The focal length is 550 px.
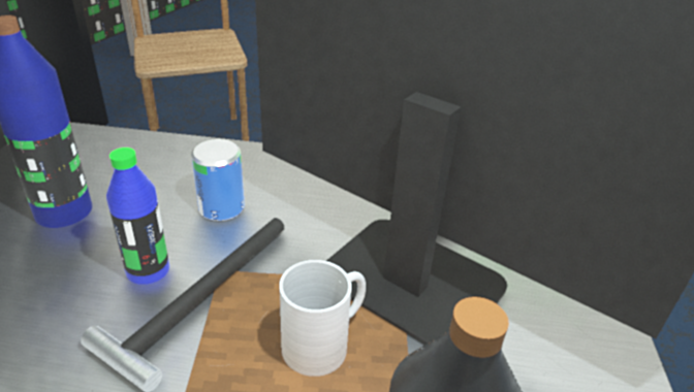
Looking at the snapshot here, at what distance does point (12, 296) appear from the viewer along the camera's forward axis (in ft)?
2.324

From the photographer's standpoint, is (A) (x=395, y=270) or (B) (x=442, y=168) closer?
(B) (x=442, y=168)

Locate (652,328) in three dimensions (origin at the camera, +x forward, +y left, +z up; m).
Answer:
(0.580, -0.307, -0.134)

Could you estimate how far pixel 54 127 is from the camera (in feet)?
2.436

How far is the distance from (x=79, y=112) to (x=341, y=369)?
238.3 cm

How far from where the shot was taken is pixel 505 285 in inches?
30.00

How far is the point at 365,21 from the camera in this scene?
61.6 centimetres

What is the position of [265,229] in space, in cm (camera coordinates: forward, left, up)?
(80.7, 12.0, -5.0)

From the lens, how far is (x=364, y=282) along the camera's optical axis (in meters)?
0.661

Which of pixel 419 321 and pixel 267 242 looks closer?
pixel 419 321

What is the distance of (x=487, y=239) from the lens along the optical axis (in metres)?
0.654

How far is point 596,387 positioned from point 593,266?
0.534 ft

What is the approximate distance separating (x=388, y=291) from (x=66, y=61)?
225.5 cm

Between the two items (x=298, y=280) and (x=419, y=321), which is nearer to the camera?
(x=298, y=280)

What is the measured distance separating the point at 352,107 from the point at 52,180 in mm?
454

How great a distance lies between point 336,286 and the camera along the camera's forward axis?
0.647m

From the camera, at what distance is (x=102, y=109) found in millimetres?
2576

